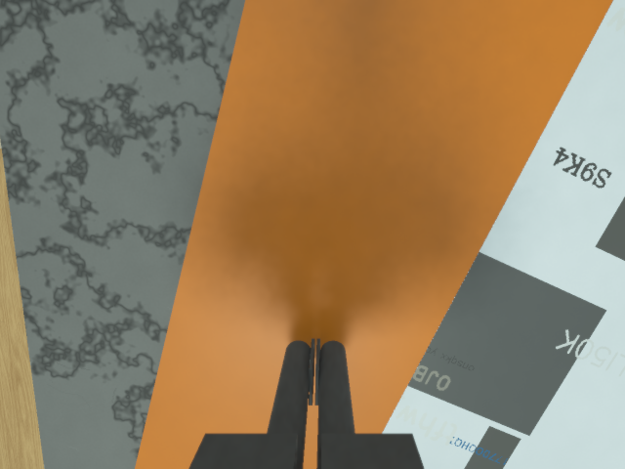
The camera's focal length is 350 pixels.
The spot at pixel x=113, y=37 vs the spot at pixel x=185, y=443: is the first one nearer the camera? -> Yes
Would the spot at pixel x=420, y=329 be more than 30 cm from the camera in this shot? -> No
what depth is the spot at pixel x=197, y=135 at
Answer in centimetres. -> 12.1 cm
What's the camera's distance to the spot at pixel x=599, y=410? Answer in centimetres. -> 13.1 cm
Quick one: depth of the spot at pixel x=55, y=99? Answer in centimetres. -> 12.1 cm
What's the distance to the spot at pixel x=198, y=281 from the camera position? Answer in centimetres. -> 12.9 cm
